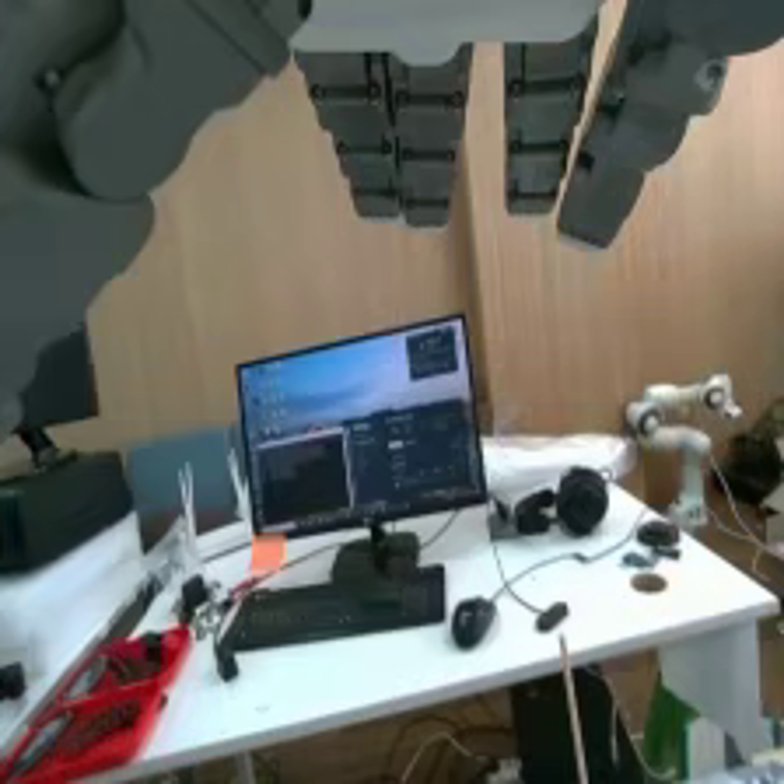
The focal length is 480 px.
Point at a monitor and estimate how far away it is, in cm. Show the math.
Location: (365, 425)
Endpoints: (245, 448), (473, 409)
Size in pixels = √((473 - 245)² + (448 - 409)²) = 231 px
Actual size ≈ 53.4 cm
Distance = focal length × actual size / size in pixels = 480 × 53.4 / 231 = 111.0 cm
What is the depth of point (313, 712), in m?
0.737
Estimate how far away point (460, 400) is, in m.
1.076
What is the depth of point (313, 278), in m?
2.832
